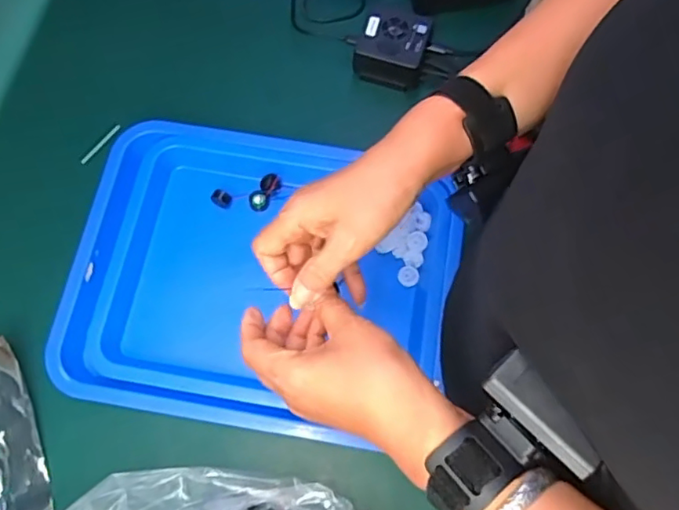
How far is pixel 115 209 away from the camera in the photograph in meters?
0.61

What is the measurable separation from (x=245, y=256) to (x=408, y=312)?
0.18m

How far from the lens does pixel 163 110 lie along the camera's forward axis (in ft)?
2.30

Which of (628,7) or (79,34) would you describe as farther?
(79,34)

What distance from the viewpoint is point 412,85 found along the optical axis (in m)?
0.70

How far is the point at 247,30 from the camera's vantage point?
2.398 feet

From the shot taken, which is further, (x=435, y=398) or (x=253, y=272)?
(x=253, y=272)

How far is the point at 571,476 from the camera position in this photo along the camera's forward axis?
298 millimetres

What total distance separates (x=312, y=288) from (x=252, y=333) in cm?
4.9

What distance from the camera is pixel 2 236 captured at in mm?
712

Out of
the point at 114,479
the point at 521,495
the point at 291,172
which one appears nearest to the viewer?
the point at 521,495

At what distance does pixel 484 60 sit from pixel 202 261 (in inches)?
14.19

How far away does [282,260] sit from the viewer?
1.318 ft

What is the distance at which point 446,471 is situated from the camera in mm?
289

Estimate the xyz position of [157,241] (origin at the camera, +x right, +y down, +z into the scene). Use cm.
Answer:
(-19.5, -1.5, 62.0)

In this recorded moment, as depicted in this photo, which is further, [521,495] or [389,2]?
[389,2]

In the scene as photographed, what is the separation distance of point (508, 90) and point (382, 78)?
0.33 metres

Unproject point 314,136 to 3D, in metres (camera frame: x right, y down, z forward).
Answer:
(-0.031, -0.148, 0.720)

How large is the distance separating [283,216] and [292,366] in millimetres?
102

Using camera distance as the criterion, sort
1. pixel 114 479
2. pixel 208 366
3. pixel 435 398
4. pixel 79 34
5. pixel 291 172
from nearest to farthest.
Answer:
pixel 435 398 < pixel 114 479 < pixel 208 366 < pixel 291 172 < pixel 79 34

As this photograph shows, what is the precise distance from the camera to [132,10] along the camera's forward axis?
0.73 metres

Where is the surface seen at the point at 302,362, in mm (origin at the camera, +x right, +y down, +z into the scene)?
(-22, 63, 337)

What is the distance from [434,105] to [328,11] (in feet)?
1.35
